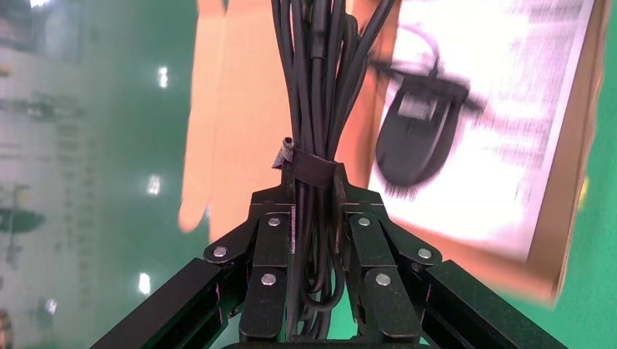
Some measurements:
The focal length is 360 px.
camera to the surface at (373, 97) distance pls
Estimated at 0.339 m.
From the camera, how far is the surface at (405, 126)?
Depth: 0.324 m.
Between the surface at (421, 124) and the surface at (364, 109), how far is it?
Estimated: 0.053 m.
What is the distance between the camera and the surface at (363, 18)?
Depth: 0.325 m.
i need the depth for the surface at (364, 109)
I'd say 0.336 m.
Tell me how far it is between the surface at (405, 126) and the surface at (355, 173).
Estimated: 0.062 m.
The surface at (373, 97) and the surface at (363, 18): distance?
I get 0.070 m.
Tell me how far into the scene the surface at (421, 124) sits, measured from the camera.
0.314 m.
